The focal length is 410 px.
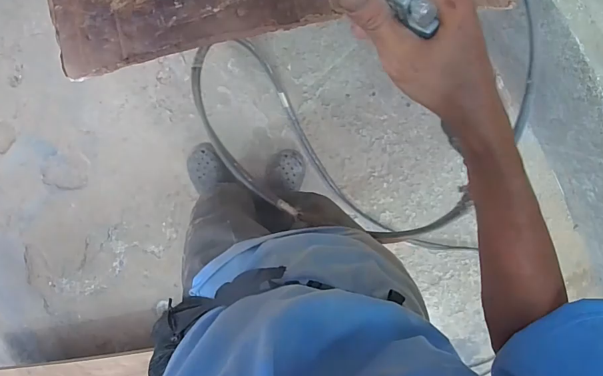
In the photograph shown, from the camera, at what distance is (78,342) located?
1296 millimetres

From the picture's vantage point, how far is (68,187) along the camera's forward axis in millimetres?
1165

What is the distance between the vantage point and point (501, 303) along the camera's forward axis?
298 mm

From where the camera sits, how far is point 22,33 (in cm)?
103.6

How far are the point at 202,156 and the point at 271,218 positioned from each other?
30.1 centimetres

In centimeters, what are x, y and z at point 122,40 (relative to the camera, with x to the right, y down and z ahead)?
(-25.0, -21.9, 52.4)

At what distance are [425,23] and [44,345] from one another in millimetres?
1673

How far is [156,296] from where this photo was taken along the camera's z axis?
130.5cm

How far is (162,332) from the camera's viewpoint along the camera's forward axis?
517 millimetres

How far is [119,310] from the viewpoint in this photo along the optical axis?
1.30m

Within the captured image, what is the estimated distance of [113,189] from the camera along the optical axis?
1185mm

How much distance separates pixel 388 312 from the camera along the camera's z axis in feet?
1.22

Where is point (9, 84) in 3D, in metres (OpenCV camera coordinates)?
(-0.929, -0.364, 1.057)

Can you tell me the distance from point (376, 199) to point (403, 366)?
104.2 cm

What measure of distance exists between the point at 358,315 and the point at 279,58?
0.95 metres

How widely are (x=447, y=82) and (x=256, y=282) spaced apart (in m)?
0.32

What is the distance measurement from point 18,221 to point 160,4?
1073 mm

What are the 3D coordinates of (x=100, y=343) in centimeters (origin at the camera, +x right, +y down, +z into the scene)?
(-74.2, 57.5, 131.3)
